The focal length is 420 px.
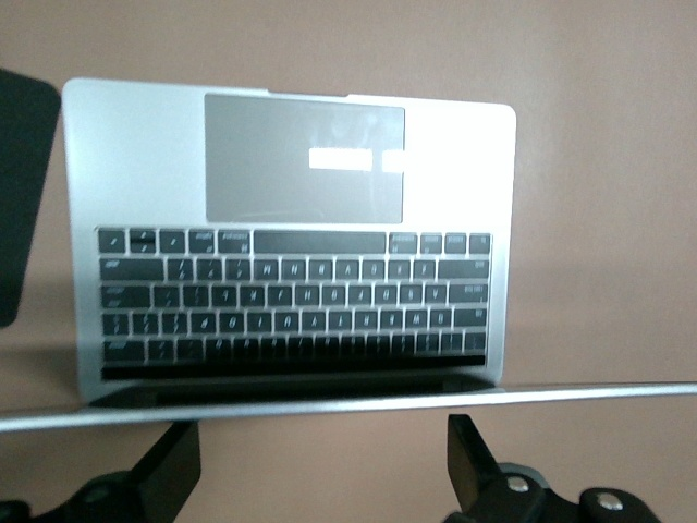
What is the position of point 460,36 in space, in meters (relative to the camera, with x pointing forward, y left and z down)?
(0.302, -0.078, -0.166)

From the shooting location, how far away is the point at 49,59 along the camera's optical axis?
263 mm

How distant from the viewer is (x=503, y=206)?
31.4 cm

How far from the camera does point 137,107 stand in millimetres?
268

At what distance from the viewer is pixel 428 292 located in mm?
311

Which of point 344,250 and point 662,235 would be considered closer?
point 344,250

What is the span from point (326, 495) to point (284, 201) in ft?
0.734

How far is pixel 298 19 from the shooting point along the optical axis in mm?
284

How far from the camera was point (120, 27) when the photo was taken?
268 mm

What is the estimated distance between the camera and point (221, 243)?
0.284 m

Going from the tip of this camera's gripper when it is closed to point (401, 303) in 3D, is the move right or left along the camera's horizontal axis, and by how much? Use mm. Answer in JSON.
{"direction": "right", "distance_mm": 46}

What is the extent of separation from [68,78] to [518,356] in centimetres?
37.4

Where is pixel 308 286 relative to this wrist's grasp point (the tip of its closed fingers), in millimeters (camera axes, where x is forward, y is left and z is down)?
(132, 20, -48)

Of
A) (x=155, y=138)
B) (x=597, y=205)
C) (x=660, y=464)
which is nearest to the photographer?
(x=155, y=138)

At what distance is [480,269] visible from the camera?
1.036 feet

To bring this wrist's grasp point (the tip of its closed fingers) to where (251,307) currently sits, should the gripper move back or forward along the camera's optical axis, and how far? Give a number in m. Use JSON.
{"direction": "forward", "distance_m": 0.128}

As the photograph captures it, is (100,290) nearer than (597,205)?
Yes

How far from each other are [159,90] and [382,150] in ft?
0.497

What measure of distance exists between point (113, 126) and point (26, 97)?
0.055 meters

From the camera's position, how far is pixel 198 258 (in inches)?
11.13

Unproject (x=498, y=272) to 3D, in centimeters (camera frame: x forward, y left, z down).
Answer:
(31.8, -11.1, 0.5)

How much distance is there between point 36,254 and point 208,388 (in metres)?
0.143

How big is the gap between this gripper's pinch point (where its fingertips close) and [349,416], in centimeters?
16.2

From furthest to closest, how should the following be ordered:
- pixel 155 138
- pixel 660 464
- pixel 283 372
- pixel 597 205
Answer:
pixel 660 464 → pixel 597 205 → pixel 283 372 → pixel 155 138

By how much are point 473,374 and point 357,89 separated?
22.7cm

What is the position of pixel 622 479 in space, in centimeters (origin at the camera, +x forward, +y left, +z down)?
(36.2, -23.4, 18.5)

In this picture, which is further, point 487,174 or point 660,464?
point 660,464
